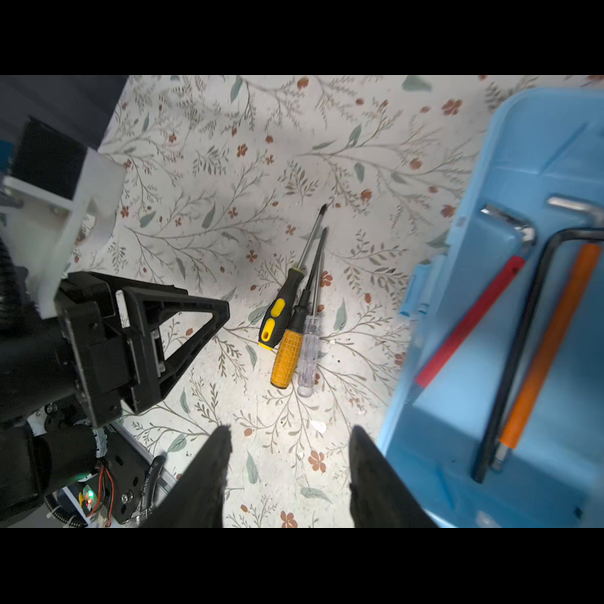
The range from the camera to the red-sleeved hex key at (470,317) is 221 mm.
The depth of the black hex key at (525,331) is 211 mm.
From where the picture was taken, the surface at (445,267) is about 173 mm away.
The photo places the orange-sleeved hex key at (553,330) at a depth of 204 mm.
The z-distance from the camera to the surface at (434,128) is 257 mm.
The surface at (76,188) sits 129 mm from the camera.
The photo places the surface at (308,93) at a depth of 304 mm.
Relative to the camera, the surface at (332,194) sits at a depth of 280 mm.
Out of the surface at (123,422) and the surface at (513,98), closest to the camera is the surface at (513,98).
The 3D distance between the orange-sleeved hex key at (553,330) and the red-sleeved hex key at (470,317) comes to 54 mm.
